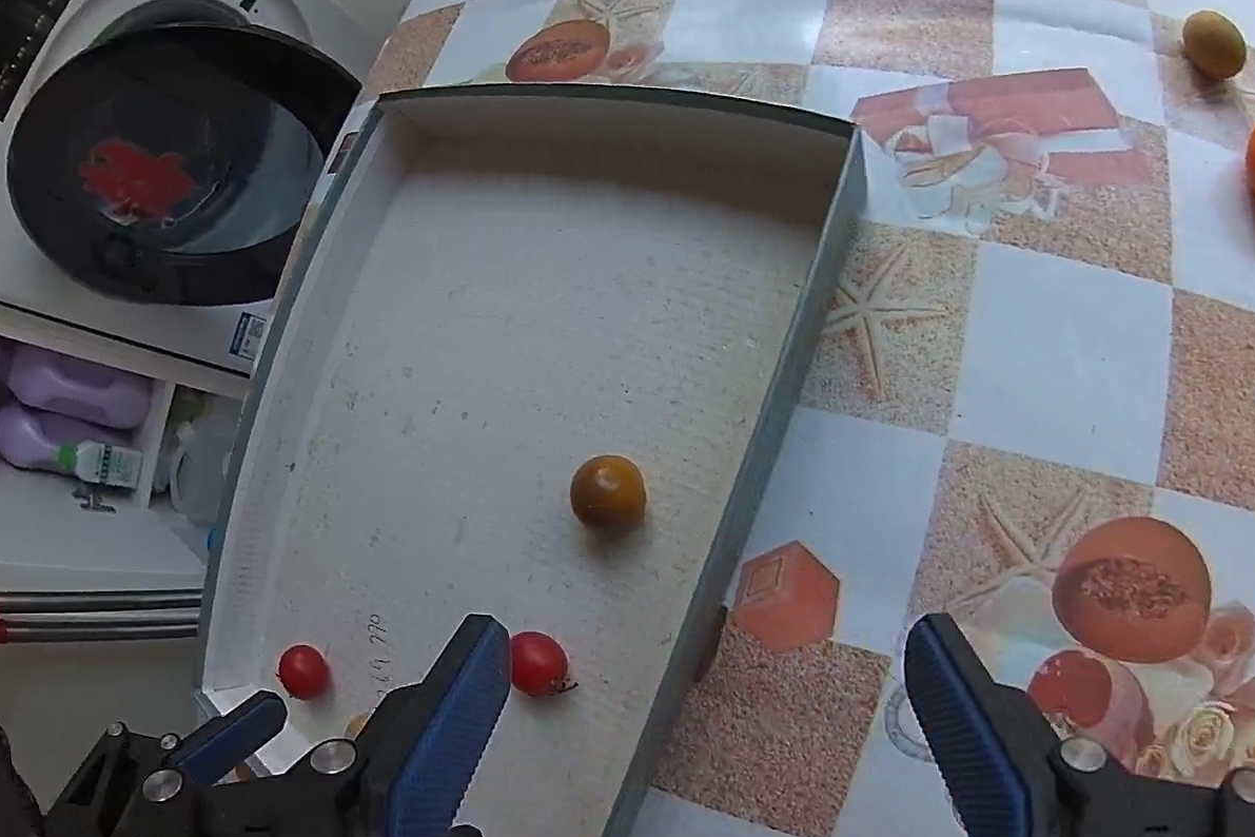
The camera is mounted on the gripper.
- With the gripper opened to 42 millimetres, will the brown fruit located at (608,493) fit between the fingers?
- yes
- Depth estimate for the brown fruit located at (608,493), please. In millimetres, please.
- Looks like 181 millimetres.
